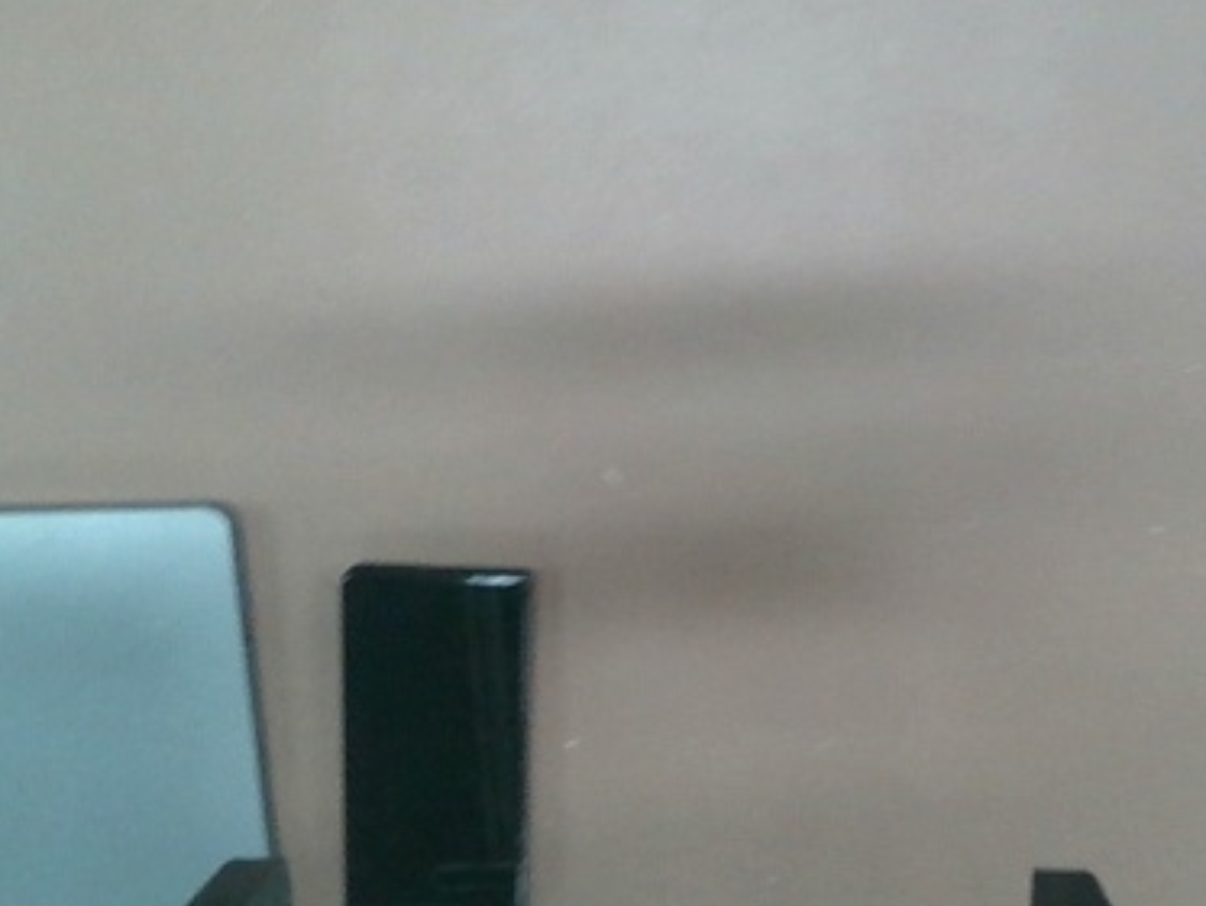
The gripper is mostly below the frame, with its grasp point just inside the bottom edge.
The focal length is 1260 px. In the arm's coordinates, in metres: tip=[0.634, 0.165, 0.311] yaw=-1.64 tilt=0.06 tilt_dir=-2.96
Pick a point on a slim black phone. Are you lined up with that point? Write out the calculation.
Slim black phone: at (431, 632)
Going straight down, the gripper lands at: (708, 453)
Gap right in the picture ≈ -0.109 m
Gap up in the picture ≈ -0.068 m
Picture right, in the arm's axes = (cos(yaw), sin(yaw)) = (cos(-1.64), sin(-1.64)) = (-0.069, -0.998)
Picture up, in the arm's axes = (-sin(yaw), cos(yaw)) = (0.998, -0.069)
Move = gap right × picture right + gap up × picture up = -0.109 × (-0.069, -0.998) + (-0.068) × (0.998, -0.069) = (-0.060, 0.113) m
Goal = tip + move = (0.634, 0.165) + (-0.060, 0.113) = (0.574, 0.278) m
Distance to move = √((-0.060)² + 0.113²) = 0.128 m
Lined up (within 0.02 m)? 0.128 ≥ 0.02, so no
